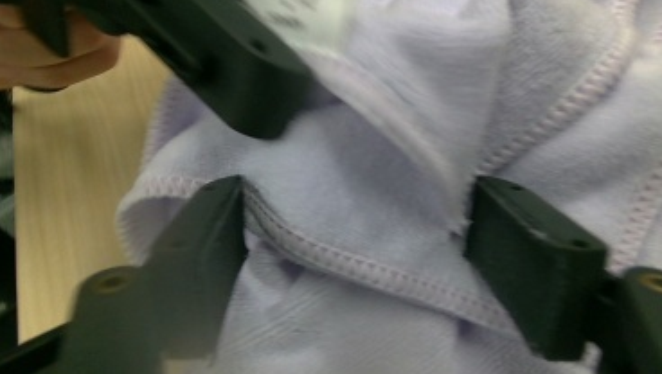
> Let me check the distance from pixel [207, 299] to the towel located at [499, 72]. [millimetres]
83
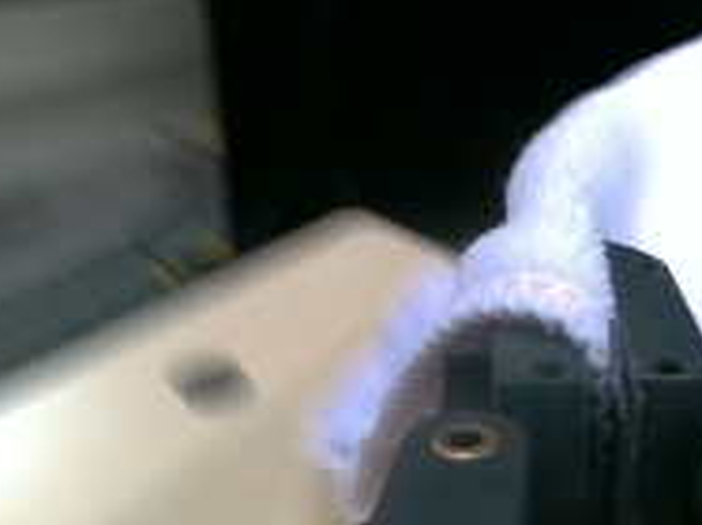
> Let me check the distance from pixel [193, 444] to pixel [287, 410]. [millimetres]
64
